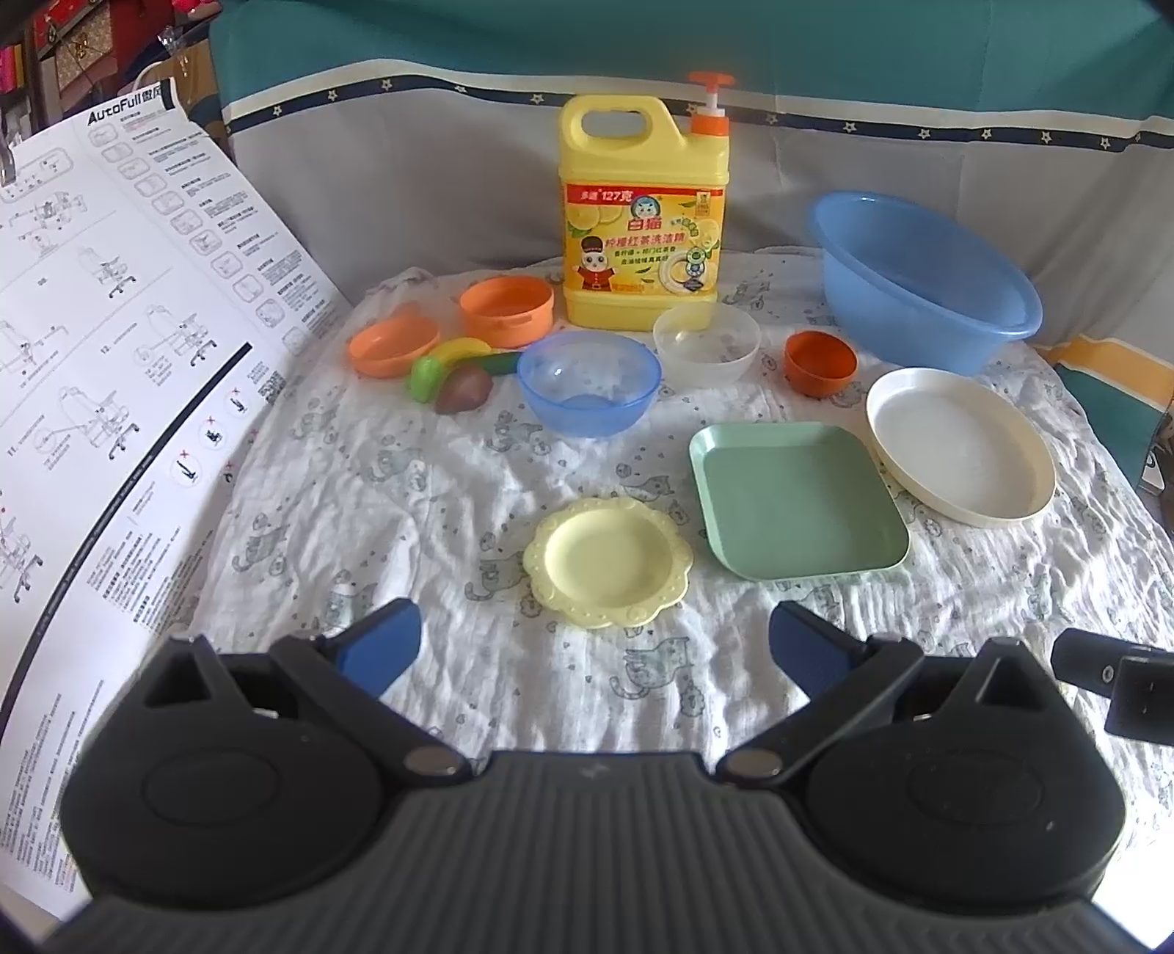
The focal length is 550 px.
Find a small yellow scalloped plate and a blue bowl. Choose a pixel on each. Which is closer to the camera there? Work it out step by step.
Small yellow scalloped plate: pixel (613, 561), depth ≈ 32.8 cm
Blue bowl: pixel (894, 306), depth ≈ 42.0 cm
Depths: 32.8 < 42.0
Answer: small yellow scalloped plate
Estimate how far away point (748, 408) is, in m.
0.436
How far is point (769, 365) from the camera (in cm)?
46.9
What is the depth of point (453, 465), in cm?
39.3
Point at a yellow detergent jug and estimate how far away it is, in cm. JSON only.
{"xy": [642, 200], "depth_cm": 43.2}
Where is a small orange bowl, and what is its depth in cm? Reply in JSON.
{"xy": [817, 362], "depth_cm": 45.5}
